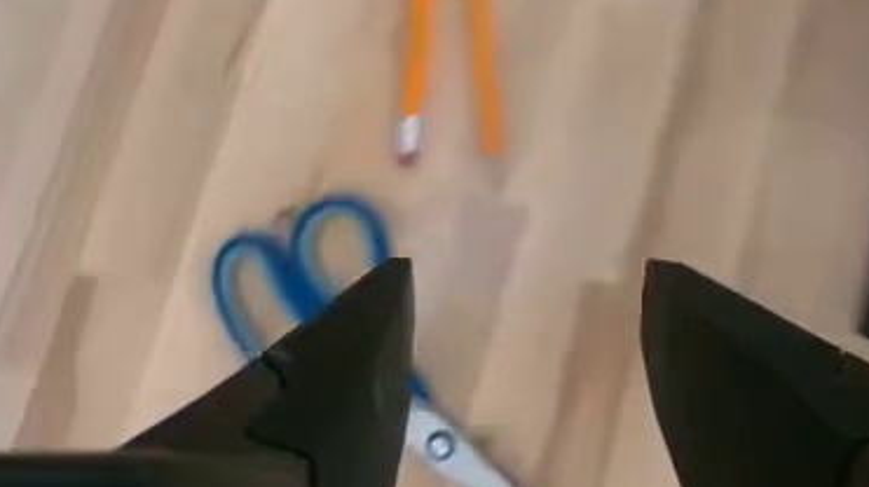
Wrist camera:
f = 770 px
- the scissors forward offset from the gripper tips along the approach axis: 140 mm
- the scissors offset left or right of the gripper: 22 mm to the left
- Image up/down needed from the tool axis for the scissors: down
